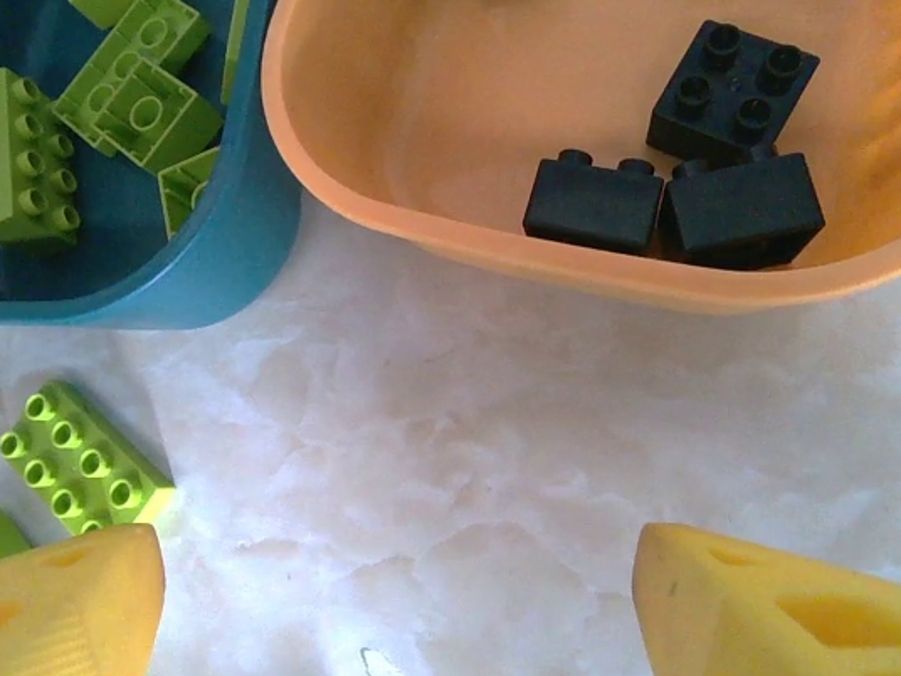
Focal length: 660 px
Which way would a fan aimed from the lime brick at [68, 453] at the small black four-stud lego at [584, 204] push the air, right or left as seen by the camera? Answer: Right.
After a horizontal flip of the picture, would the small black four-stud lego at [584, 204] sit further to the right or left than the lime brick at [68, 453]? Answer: Left.
